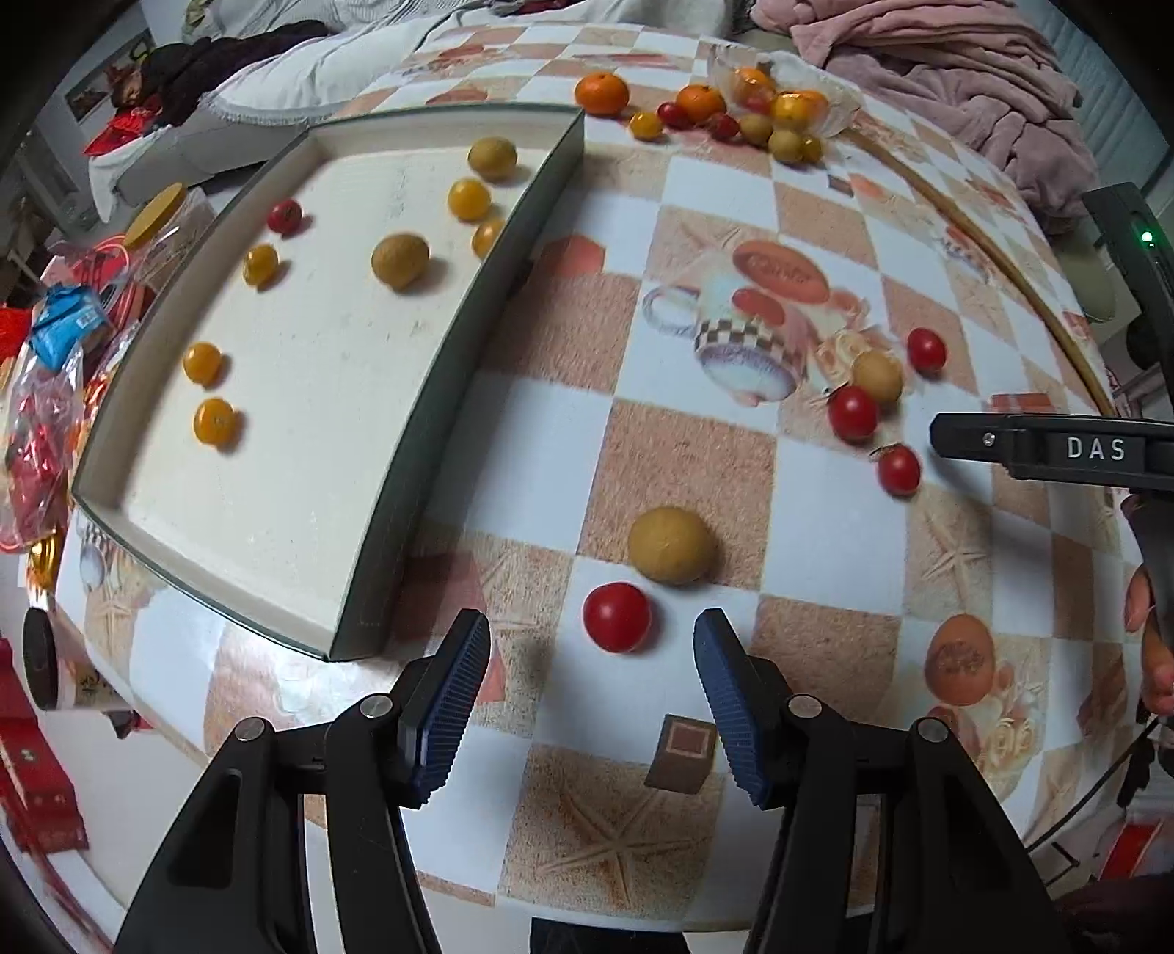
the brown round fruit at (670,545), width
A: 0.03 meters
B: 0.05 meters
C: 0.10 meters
A
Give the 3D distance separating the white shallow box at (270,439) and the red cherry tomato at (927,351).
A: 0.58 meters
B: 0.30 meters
B
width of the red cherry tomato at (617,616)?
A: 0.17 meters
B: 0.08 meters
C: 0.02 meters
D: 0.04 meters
C
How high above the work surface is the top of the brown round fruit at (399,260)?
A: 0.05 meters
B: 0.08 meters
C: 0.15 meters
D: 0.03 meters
D
